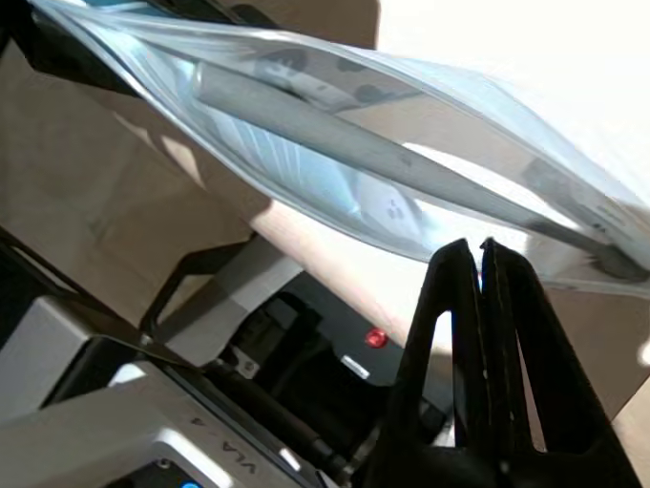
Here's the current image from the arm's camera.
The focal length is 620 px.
how about point <619, 53>, is it farther than 40cm from the camera
Answer: No.
How far is point <229, 189> to point <597, 358>?
Answer: 19.4cm.
Tell me the distance from the viewpoint to point <4, 439>.
Answer: 34.0cm.
camera to point <597, 358> distance pls
Answer: 25.9cm.
Guess how far point <649, 434> is from the lens.
Answer: 92.1cm.
In this image, which is closer: point <262, 333> or point <229, 189>?
Answer: Point <229, 189>.
